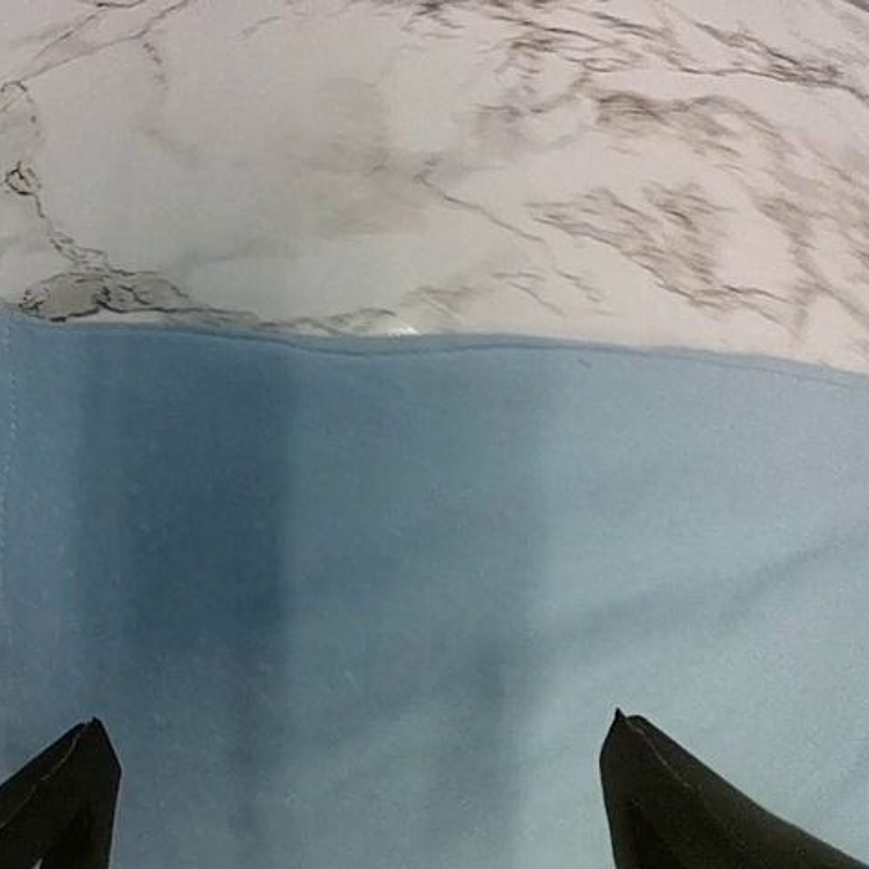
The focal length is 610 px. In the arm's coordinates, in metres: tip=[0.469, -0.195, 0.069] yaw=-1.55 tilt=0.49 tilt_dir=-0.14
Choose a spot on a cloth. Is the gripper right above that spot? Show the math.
Cloth: at (355, 587)
Going straight down, the gripper lands at: (341, 667)
Offset right in the image: about 0.004 m
Offset up in the image: about 0.021 m
Image right, in the arm's axes = (cos(yaw), sin(yaw)) = (cos(-1.55), sin(-1.55)) = (0.021, -1.000)
Image up, in the arm's axes = (-sin(yaw), cos(yaw)) = (1.000, 0.021)
Move = offset right * image right + offset up * image up = 0.004 * (0.021, -1.000) + 0.021 * (1.000, 0.021) = (0.021, -0.004) m
Goal = tip + move = (0.469, -0.195) + (0.021, -0.004) = (0.490, -0.199) m
Length of the move = sqrt(0.021^2 + (-0.004)^2) = 0.021 m
Lined up (within 0.02 m)? 0.021 >= 0.02, so no
